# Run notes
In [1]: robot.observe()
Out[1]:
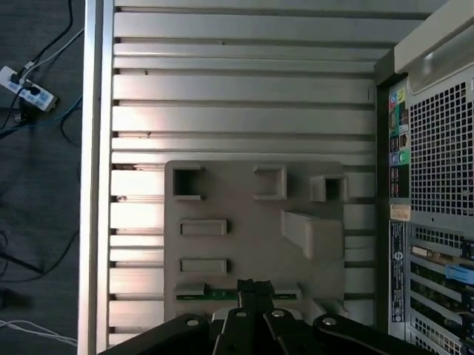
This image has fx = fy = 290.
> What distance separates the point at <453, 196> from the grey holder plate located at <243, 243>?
Straight line: 21.4 centimeters.
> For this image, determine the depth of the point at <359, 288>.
Estimated at 36.1 centimeters.
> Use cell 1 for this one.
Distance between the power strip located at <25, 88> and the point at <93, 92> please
About 106.8 centimeters, straight-line.
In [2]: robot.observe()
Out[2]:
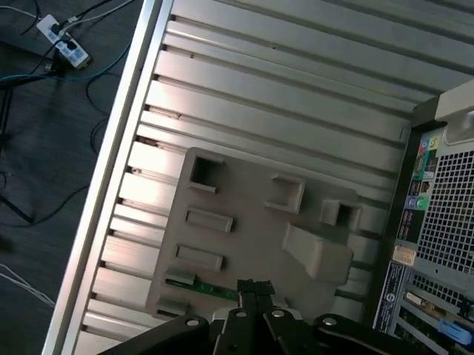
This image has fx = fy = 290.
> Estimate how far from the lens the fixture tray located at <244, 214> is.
About 35.4 centimeters.
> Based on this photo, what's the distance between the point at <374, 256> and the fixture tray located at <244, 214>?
Straight line: 17.0 centimeters.
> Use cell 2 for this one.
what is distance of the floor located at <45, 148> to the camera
The depth is 118.5 centimeters.
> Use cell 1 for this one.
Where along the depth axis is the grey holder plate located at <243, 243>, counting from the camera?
Roughly 35.2 centimeters.
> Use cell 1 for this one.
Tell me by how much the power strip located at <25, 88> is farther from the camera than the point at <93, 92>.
79.5 centimeters farther.
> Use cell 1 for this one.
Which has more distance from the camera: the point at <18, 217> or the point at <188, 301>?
I think the point at <18, 217>.
